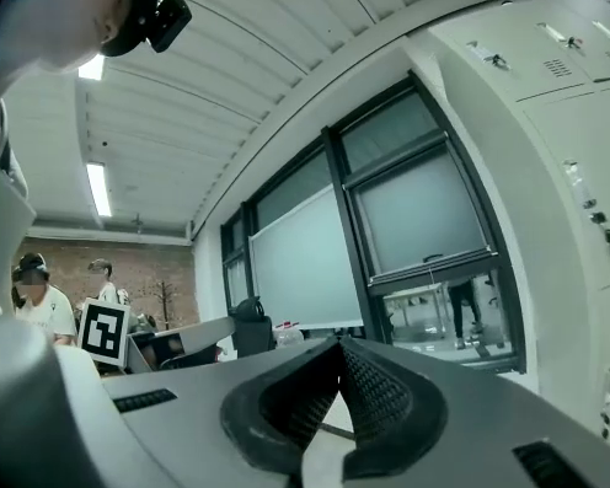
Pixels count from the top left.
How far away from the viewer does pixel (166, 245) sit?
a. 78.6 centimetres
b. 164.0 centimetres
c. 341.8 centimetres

c

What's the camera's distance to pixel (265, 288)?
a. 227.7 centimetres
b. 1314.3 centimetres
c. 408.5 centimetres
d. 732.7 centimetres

a

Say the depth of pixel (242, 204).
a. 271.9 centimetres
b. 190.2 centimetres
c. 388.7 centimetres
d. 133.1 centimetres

a

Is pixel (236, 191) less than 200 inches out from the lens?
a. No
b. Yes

b

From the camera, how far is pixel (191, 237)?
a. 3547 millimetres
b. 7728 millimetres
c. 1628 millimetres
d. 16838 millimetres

a

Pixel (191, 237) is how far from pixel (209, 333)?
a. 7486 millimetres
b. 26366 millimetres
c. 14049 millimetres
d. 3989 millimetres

d

